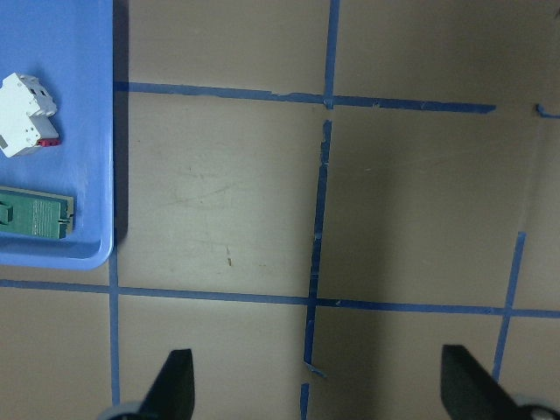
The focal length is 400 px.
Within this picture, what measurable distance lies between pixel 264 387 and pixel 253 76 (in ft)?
1.249

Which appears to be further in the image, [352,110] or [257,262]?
[257,262]

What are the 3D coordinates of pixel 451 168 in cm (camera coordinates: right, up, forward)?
(19.0, 4.7, 46.1)

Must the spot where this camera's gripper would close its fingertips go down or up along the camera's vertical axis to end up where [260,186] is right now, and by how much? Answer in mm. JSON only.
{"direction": "up", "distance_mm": 84}

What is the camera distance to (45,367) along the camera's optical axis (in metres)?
0.511

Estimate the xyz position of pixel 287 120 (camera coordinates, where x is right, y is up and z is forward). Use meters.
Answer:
(0.004, 0.099, 0.449)

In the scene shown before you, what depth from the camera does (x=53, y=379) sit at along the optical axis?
51.5 cm

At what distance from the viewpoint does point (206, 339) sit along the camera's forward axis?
50.4 centimetres

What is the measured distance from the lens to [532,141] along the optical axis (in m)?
0.455

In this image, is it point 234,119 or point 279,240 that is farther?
point 279,240

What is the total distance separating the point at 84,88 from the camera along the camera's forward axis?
43.8cm

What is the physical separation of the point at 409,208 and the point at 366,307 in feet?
0.433

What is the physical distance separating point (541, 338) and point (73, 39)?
2.129ft

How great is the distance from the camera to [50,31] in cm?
42.6

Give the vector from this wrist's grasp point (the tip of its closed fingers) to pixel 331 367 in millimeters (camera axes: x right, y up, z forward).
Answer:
(48, -141, 352)

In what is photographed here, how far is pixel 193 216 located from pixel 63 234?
14.4 centimetres

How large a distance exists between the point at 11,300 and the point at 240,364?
0.953 feet

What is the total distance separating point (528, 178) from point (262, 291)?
0.337 m

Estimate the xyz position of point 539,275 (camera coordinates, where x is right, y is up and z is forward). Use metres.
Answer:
(0.310, -0.080, 0.489)

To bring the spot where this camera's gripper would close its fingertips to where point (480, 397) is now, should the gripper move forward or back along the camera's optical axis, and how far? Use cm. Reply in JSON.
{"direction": "back", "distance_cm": 4.6}

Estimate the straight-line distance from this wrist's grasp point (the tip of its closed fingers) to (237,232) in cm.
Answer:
32.3

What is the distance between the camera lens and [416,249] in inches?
18.93

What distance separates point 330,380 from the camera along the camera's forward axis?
516 mm

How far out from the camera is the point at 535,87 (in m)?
0.443

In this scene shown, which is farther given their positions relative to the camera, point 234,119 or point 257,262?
point 257,262
